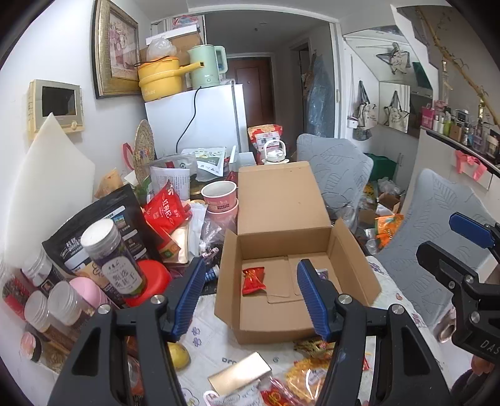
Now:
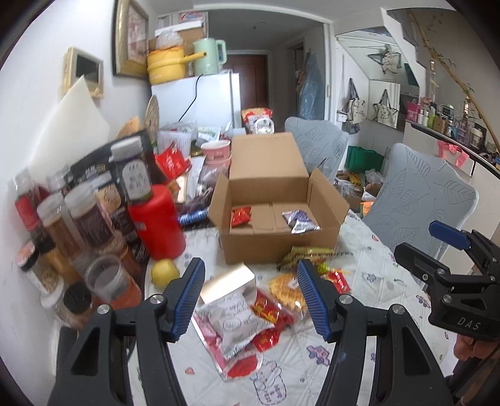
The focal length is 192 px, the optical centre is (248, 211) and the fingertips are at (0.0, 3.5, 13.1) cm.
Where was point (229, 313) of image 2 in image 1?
out of view
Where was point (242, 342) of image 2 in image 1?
out of view
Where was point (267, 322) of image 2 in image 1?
out of view
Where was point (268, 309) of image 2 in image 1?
[284, 400]
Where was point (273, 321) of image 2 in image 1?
out of view
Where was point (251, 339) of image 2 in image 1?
out of view
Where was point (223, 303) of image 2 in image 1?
[239, 401]
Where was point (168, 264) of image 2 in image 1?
[176, 349]
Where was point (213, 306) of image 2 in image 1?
[228, 403]
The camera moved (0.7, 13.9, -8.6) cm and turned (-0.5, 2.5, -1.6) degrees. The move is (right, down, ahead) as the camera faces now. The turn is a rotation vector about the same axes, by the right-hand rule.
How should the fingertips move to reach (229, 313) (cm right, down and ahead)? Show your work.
In image 1: out of view, so can't triangulate
Estimated depth ≈ 24.8 cm
Right of the camera ≈ -2.8 cm
Down from the camera ≈ 14.7 cm
From the fingertips = (right, down, depth) − fingertips = (-2.8, 14.7, 24.8) − (0.0, 3.5, 13.1) = (-2.8, 11.2, 11.7) cm
Between the fingers? no
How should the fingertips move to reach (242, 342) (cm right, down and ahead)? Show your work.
In image 1: out of view, so can't triangulate
Estimated depth ≈ 22.9 cm
Right of the camera ≈ -0.9 cm
Down from the camera ≈ 18.7 cm
From the fingertips = (right, down, depth) − fingertips = (-0.9, 18.7, 22.9) − (0.0, 3.5, 13.1) = (-0.9, 15.2, 9.8) cm
Between the fingers? no
